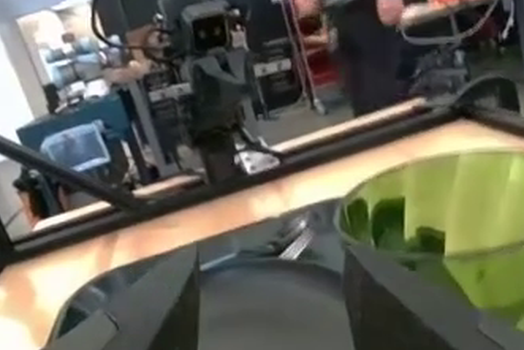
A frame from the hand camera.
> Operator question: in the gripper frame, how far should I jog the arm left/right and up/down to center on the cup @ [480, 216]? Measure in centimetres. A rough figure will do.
You'd move 9 cm right and 3 cm down.
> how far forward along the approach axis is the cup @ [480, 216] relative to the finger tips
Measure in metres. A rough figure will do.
Estimated 0.09 m.
